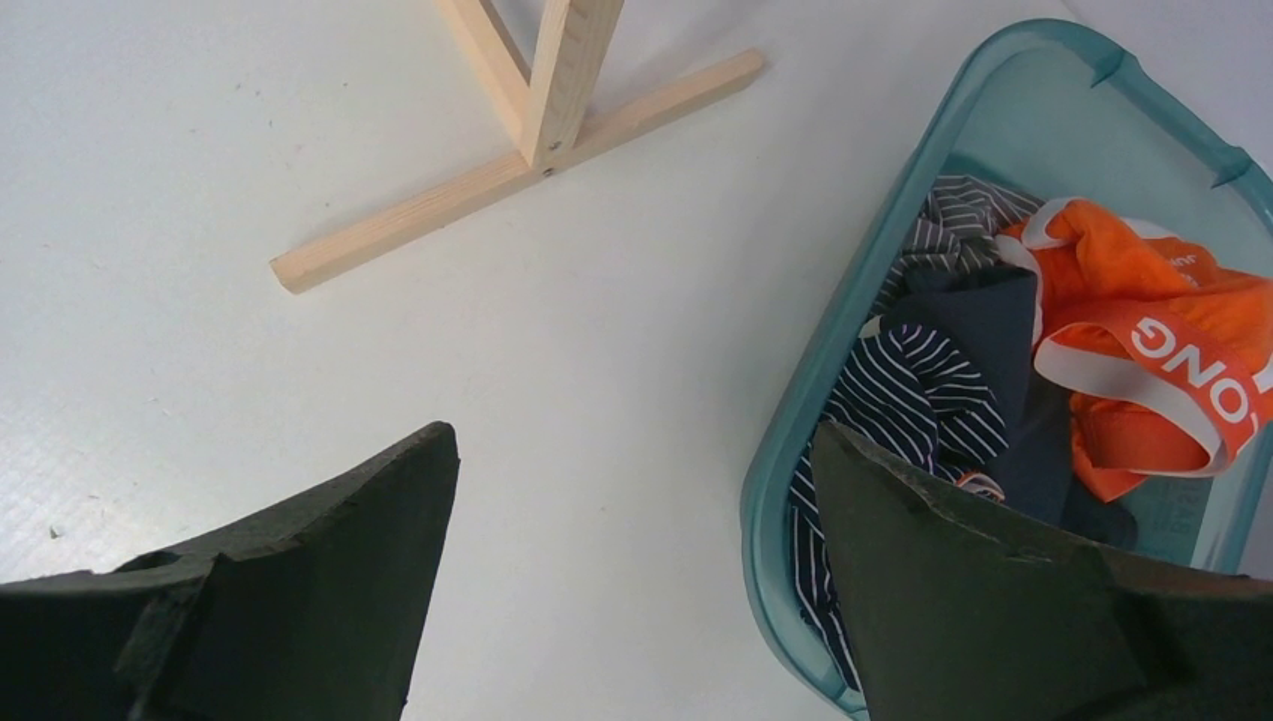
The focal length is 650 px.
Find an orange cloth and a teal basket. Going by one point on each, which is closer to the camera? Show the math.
Orange cloth: pixel (1155, 322), depth ≈ 31.4 cm
Teal basket: pixel (1059, 123), depth ≈ 37.1 cm
Compare the depths: 31.4 < 37.1
Closer to the camera: orange cloth
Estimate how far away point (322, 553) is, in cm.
8.4
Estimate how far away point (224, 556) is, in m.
0.074
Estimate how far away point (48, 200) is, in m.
0.281
